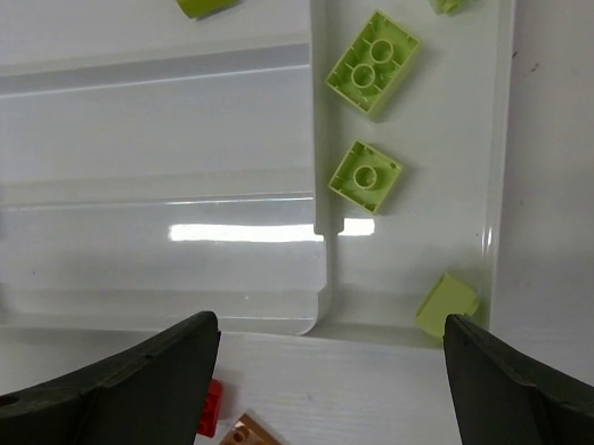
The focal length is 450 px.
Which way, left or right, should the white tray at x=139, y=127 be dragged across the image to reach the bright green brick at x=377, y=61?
Right.

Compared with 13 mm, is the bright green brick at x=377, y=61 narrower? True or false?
False.

